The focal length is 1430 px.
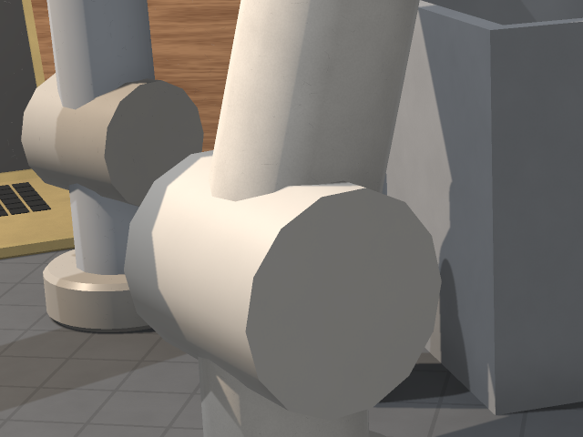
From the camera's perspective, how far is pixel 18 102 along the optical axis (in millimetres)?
1388

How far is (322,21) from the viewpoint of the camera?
23.39 inches

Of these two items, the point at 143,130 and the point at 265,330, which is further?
the point at 143,130

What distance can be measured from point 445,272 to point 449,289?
10mm

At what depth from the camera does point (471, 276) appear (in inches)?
32.39

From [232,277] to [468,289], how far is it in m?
0.277

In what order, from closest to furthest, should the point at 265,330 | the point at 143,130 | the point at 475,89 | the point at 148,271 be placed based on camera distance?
the point at 265,330 → the point at 148,271 → the point at 475,89 → the point at 143,130

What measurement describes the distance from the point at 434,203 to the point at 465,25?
0.129m

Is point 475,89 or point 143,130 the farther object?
point 143,130

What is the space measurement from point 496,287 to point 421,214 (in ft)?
0.384

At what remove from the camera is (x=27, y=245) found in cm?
116.5

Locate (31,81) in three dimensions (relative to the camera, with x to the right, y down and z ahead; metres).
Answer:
(-0.255, -0.134, 1.395)

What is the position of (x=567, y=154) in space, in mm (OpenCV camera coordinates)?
(152, -35, 782)

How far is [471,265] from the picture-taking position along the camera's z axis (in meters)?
0.821

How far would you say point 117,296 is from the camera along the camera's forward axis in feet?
3.174

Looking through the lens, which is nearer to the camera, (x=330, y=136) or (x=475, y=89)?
(x=330, y=136)

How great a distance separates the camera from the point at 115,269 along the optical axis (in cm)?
98.8

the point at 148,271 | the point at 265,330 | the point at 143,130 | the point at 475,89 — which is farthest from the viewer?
the point at 143,130

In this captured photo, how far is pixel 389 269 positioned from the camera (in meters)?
0.609

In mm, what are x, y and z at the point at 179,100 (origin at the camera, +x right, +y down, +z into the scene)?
(-76, -81, 973)

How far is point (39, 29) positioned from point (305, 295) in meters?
1.033

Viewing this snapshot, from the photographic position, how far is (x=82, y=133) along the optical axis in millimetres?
950

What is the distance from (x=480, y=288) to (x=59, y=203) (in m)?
0.568
